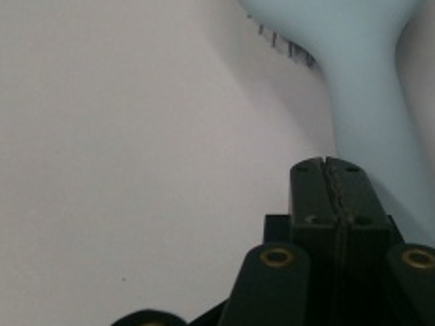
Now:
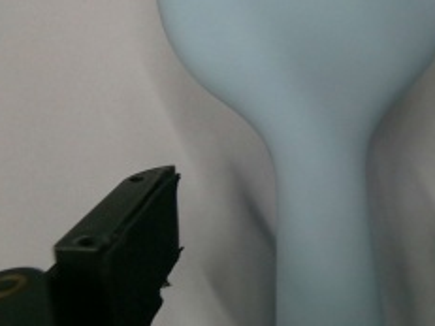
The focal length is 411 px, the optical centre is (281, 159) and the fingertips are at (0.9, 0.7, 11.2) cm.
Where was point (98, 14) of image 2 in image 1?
[167, 4]
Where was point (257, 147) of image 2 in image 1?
[305, 86]
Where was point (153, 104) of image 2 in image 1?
[217, 64]
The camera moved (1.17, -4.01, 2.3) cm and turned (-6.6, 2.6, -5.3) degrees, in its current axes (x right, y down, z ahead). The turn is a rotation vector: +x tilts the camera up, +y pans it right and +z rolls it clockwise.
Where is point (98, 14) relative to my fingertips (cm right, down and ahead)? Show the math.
In image 1: (167, 4)
Lens distortion: small
Corrected for the turn = (167, 4) rotated by (6.6, -2.6, 5.3) degrees = (158, -67)
Disparity in y = -67 - 14 = -81 px
Pixels from centre = -67 - 159 = -226 px
Depth = (focal length * move down - pixels from centre * move ahead) / disparity = (411 * (-4.01) - (-226) * 2.3) / (-81) = (-1648.11 - (-519.8)) / (-81) = -1128.31 / (-81) = 13.9 cm
Right of the camera = (x - centre x) * depth / focal length = (98 - 281) * 13.9 / 411 = -6.2 cm
Down from the camera = (y - centre y) * depth / focal length = (14 - 159) * 13.9 / 411 = -4.9 cm
From the fingertips = (right, down, depth) - fingertips = (-6.2, -4.9, 13.9) - (0.9, 0.7, 11.2) = (-7.1, -5.6, 2.7) cm
Between the fingers? no
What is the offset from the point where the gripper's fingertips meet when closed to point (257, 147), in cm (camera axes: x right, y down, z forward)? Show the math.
In image 1: (305, 86)
Lens distortion: small
Corrected for the turn = (305, 86) rotated by (6.6, -2.6, 5.3) degrees = (296, 38)
Disparity in y = 38 - 147 = -109 px
Pixels from centre = 38 - 159 = -121 px
Depth = (focal length * move down - pixels from centre * move ahead) / disparity = (411 * (-4.01) - (-121) * 2.3) / (-109) = (-1648.11 - (-278.3)) / (-109) = -1369.81 / (-109) = 12.6 cm
Right of the camera = (x - centre x) * depth / focal length = (257 - 281) * 12.6 / 411 = -0.7 cm
Down from the camera = (y - centre y) * depth / focal length = (147 - 159) * 12.6 / 411 = -0.4 cm
From the fingertips = (right, down, depth) - fingertips = (-0.7, -0.4, 12.6) - (0.9, 0.7, 11.2) = (-1.6, -1.1, 1.4) cm
Between the fingers? no
